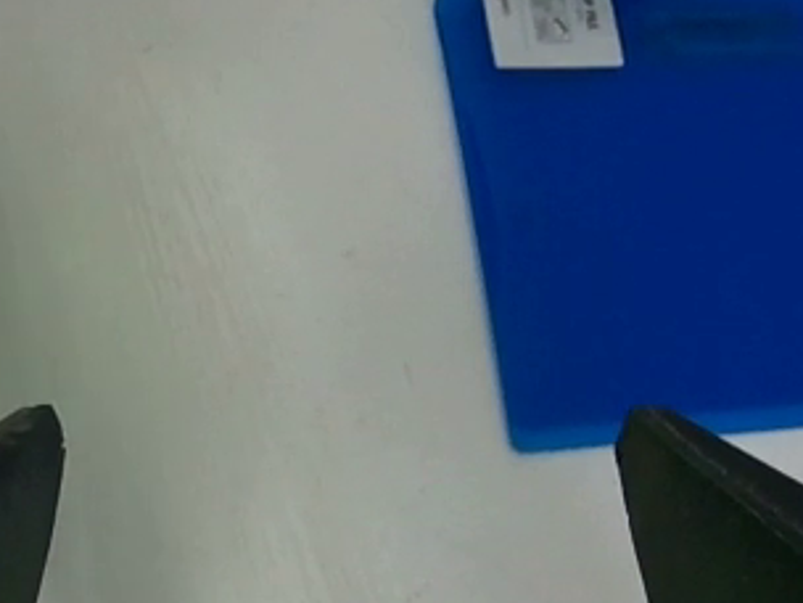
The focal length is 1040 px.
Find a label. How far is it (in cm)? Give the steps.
Position in the image: (553, 22)
Endpoints: (489, 23), (616, 23)
Span in pixels = 616 - 489 = 127 px
Physical span ~ 6.9 cm
Distance from the camera = focal length * physical span / span in pixels = 1040 * 6.9 / 127 = 56.5 cm
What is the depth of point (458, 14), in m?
0.54
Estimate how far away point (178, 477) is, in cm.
43.5
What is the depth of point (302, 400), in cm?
45.6
